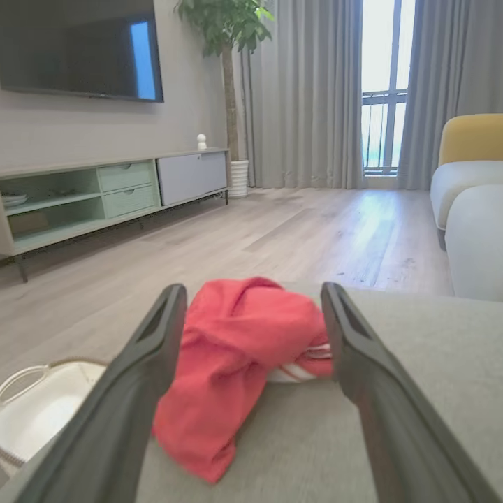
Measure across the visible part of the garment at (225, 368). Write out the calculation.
Physical span: about 16.0 cm
Endpoints: (155, 435), (303, 295)
Apparent span = sqrt((303 - 155)^2 + (435 - 295)^2) = 204 px
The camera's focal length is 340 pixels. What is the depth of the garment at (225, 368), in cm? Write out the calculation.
Distance = focal length * physical span / apparent span = 340 * 16.0 / 204 = 26.7 cm
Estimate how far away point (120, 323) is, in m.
1.209
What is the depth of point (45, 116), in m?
1.927
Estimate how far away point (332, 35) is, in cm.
333.1
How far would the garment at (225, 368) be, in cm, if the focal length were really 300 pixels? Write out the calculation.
Distance = focal length * physical span / apparent span = 300 * 16.0 / 204 = 23.5 cm
